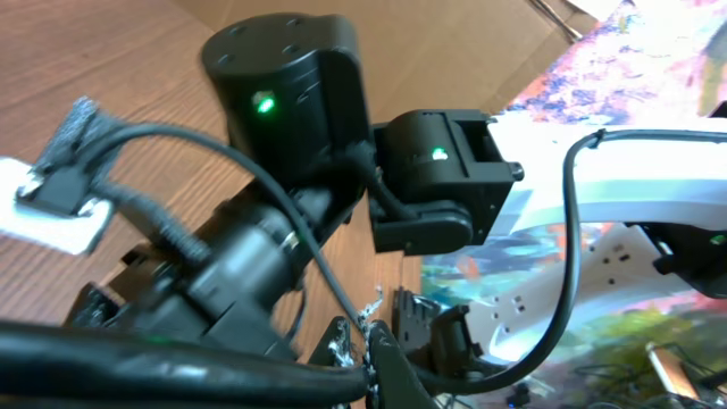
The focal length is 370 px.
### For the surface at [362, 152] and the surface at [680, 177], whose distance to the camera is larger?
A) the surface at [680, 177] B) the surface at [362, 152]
A)

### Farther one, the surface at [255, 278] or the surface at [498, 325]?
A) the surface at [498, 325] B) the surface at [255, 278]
A)

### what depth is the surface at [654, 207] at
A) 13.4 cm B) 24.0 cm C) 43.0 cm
B)

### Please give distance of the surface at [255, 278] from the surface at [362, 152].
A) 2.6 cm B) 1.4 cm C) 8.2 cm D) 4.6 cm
C)

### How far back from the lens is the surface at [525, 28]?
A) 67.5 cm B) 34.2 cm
A)

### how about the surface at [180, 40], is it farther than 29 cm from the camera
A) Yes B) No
A)

